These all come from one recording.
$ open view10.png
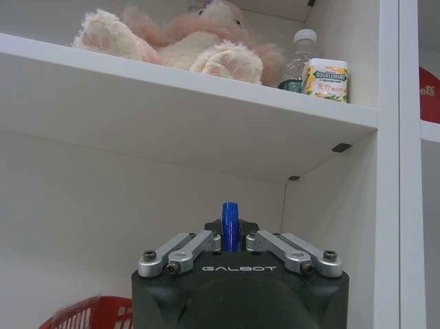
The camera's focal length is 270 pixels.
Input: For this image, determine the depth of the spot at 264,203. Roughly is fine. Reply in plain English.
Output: Roughly 0.44 meters.
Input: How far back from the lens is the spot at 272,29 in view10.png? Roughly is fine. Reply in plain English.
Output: The spot at 272,29 in view10.png sits about 0.53 meters away.
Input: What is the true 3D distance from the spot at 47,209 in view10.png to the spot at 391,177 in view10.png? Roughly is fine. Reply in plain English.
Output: Best guess: 0.44 meters.
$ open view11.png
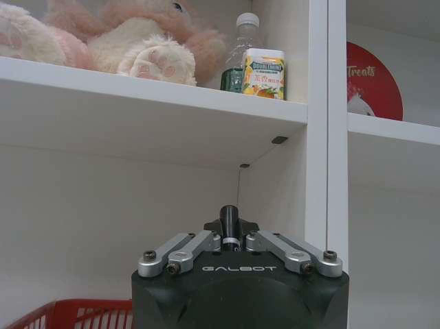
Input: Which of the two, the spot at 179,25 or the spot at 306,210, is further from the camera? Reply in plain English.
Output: It's the spot at 179,25.
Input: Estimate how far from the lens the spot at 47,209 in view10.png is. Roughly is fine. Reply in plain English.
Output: Depth: 0.41 meters.
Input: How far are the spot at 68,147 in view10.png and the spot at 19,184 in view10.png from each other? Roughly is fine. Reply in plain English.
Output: It's about 0.09 meters.
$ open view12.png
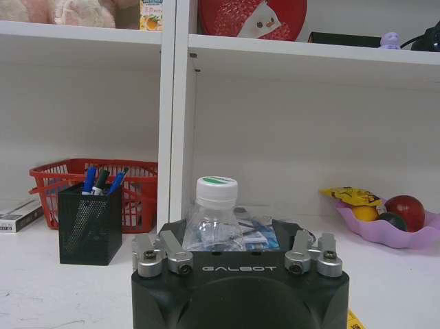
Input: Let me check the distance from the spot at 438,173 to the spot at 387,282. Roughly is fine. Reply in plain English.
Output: It comes to 0.43 meters.
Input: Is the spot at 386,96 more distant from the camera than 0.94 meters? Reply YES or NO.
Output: NO
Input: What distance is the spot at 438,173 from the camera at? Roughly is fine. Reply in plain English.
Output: The camera is 0.67 meters from the spot at 438,173.
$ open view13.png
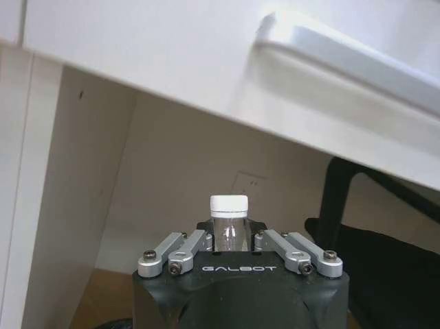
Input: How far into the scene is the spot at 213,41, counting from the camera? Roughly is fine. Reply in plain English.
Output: Maybe 0.19 meters.
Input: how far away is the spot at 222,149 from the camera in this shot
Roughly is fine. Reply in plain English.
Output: Close to 0.69 meters.
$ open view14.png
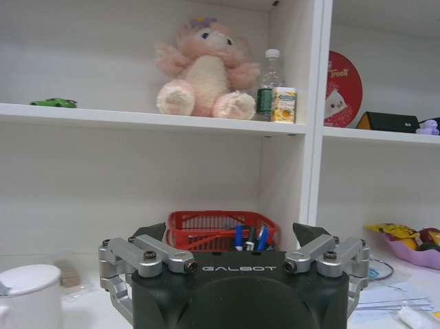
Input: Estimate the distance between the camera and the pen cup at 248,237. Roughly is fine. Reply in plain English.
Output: Looks like 0.54 meters.
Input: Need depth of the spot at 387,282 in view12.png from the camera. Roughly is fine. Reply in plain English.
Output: Approximately 0.40 meters.
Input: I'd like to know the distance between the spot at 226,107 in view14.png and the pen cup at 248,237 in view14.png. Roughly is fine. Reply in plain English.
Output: About 0.26 meters.
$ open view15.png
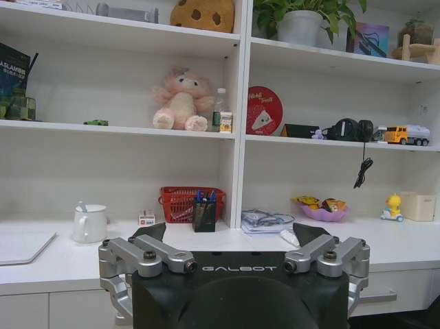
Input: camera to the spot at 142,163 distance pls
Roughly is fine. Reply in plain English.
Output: I'd estimate 1.13 meters.
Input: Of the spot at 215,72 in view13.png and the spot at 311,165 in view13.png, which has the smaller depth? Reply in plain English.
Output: The spot at 215,72 in view13.png is closer.
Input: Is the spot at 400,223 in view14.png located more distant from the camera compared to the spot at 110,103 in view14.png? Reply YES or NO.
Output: YES
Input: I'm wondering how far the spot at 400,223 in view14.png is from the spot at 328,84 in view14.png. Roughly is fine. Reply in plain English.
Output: 0.54 meters or so.
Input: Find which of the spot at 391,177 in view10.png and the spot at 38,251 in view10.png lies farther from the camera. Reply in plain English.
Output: The spot at 38,251 in view10.png is farther.
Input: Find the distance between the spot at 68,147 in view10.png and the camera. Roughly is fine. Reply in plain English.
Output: Around 0.43 meters.
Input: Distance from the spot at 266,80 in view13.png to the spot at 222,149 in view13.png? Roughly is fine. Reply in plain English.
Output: About 0.49 meters.
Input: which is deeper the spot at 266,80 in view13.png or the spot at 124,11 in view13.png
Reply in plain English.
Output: The spot at 266,80 in view13.png is deeper.
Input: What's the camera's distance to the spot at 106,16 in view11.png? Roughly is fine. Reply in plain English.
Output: It's about 0.39 meters away.
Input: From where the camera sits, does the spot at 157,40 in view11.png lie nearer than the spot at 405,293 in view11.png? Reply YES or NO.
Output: YES
